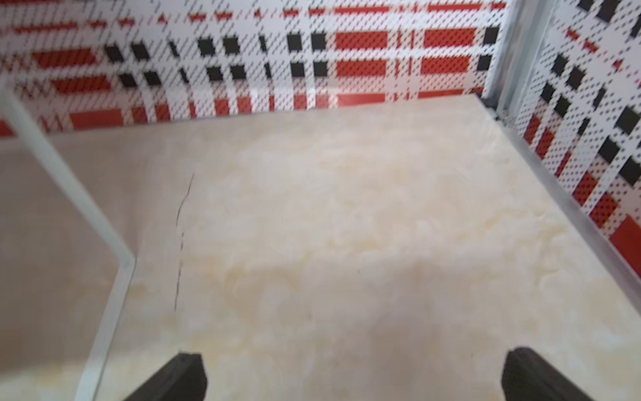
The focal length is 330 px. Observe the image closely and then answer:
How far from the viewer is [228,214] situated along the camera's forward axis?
0.324 m

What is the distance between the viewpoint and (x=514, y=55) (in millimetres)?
402

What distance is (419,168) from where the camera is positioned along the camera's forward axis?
0.349 meters

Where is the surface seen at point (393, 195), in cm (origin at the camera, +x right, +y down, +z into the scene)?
(7.5, -0.5, 32.5)

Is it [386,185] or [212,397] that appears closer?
[212,397]

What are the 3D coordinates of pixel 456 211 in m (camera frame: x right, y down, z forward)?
(0.133, 0.009, 0.307)

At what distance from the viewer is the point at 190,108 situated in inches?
18.46

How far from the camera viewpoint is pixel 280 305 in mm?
259

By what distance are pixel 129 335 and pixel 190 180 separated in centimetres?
15.6

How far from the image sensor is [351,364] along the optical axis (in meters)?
0.227

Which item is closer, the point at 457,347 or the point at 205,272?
the point at 457,347

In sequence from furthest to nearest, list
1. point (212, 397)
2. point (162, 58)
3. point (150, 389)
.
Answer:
point (162, 58)
point (212, 397)
point (150, 389)

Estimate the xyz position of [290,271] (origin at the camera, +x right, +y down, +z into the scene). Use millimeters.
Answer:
(-23, 55, 278)

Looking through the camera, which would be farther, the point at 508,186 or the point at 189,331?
the point at 508,186

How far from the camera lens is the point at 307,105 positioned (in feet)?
1.532

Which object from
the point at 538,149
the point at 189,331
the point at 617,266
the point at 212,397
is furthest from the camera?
the point at 538,149

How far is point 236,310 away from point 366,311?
10.0cm

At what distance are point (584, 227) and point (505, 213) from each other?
88 mm

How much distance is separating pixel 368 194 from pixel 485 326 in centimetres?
15.2

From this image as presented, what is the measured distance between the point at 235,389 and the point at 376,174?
0.222m

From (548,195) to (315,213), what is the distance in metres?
0.240

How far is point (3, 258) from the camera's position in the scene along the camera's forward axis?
31.4 centimetres

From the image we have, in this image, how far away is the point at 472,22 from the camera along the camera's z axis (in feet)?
1.314
